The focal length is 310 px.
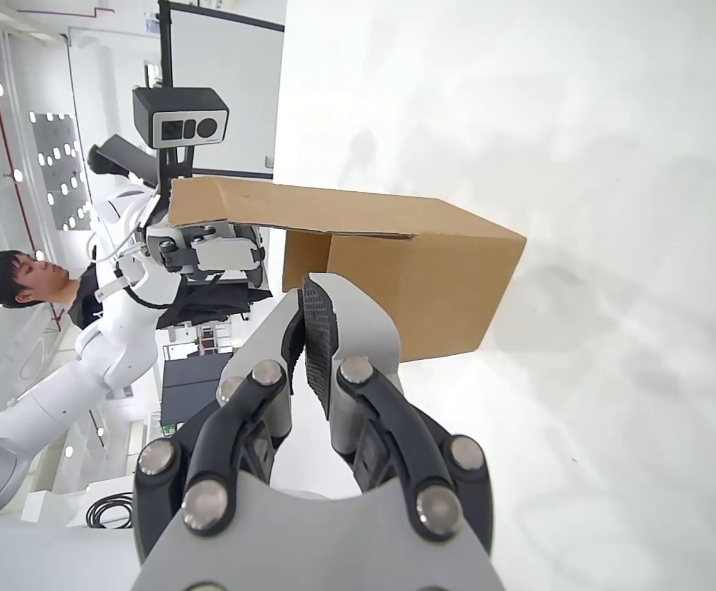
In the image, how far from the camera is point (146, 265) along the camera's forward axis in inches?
12.58

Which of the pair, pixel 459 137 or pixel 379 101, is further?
pixel 379 101

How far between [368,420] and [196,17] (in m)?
0.912

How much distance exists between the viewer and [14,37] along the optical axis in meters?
3.739

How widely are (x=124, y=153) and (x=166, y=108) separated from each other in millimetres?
876

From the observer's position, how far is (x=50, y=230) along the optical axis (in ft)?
16.141

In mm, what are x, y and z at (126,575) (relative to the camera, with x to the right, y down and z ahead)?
(-269, 329, 310)

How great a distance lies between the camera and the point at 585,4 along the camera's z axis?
0.138 m

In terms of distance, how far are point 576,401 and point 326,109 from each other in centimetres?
41.1

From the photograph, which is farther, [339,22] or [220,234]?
[339,22]

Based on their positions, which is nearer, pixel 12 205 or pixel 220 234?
pixel 220 234

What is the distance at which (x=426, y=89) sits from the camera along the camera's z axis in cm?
23.8

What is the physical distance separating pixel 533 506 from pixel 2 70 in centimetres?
743.3

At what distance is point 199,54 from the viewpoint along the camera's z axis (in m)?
0.648

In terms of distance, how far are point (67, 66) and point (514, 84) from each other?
23.592 feet

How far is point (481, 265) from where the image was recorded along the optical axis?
0.572ft

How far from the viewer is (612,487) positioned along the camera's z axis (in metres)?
0.147

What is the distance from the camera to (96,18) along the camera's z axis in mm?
3989

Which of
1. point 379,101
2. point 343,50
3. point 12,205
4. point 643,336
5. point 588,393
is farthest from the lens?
point 12,205

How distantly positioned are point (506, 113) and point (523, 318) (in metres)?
0.121

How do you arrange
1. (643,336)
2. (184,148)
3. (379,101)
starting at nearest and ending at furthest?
(643,336), (184,148), (379,101)

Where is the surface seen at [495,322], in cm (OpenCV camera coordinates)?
(8.6, 1.7, 20.2)

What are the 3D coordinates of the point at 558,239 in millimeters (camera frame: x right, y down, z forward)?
(103, -29, 165)
